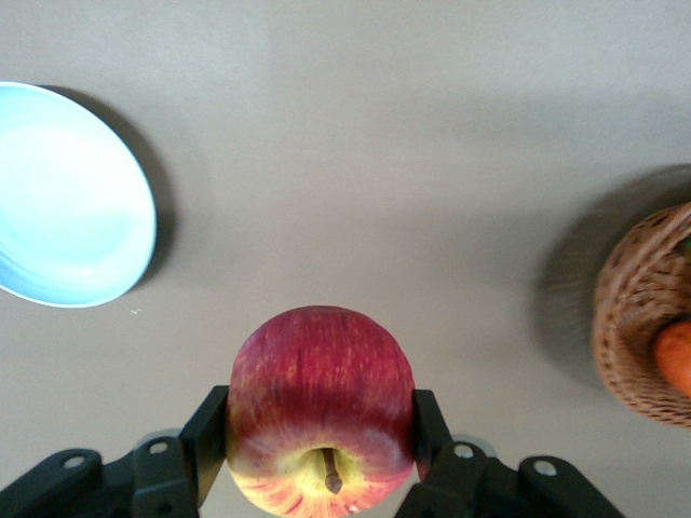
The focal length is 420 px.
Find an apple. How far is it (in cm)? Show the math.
Location: (320, 409)
Edges: (226, 412), (412, 412)
Size in the image = 412 - 226 = 186 px
Physical size ≈ 6.2 cm
Distance from the camera = focal length * physical size / size in the image = 420 * 6.2 / 186 = 14.0 cm
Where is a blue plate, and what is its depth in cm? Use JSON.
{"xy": [78, 213], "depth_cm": 38.1}
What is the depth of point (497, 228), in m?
0.384
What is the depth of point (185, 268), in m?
0.406
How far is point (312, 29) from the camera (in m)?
0.324
